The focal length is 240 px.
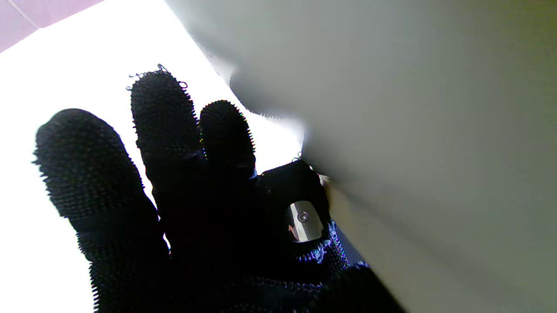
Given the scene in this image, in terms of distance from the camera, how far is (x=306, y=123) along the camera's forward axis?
78 mm

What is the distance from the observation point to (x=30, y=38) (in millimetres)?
430

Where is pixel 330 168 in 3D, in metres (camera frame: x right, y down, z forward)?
(0.020, 0.003, 0.079)

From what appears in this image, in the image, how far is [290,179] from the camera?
9.3cm

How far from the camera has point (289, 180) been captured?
93mm

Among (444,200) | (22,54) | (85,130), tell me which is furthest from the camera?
(22,54)

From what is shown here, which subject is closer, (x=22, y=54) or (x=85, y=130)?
(x=85, y=130)

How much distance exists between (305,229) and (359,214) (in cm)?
2.2

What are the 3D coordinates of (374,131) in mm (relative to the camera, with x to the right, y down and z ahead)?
(25, -6, 57)

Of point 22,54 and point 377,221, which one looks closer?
point 377,221

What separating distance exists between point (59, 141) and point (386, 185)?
90 mm

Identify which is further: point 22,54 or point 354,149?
point 22,54

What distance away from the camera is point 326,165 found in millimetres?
81

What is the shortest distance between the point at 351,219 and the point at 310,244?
0.82 inches

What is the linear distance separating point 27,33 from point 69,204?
577 mm

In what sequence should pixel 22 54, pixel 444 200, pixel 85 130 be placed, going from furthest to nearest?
pixel 22 54 > pixel 85 130 > pixel 444 200

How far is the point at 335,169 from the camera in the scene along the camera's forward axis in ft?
0.254

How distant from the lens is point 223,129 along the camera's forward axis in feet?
0.321

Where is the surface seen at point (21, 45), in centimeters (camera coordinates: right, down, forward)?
(-45.4, -20.6, 42.3)

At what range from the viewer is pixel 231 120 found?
9.9cm

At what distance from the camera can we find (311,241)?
0.091 m
